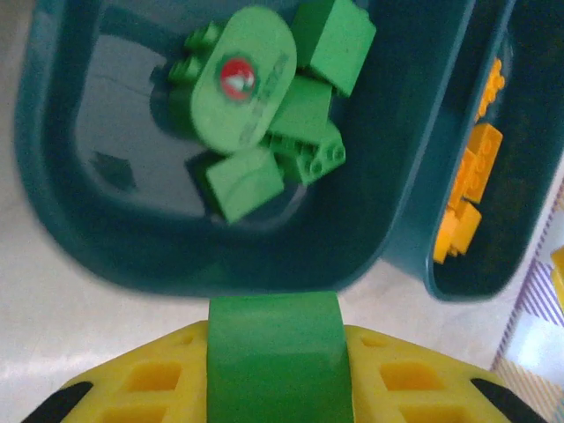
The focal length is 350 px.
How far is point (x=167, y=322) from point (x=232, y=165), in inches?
3.8 in
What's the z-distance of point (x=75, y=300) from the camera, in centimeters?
16.2 cm
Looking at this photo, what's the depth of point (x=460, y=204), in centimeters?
28.9 cm
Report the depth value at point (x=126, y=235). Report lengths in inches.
5.9 in
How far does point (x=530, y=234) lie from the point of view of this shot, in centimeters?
27.6 cm
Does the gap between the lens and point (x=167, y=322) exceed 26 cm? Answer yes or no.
no
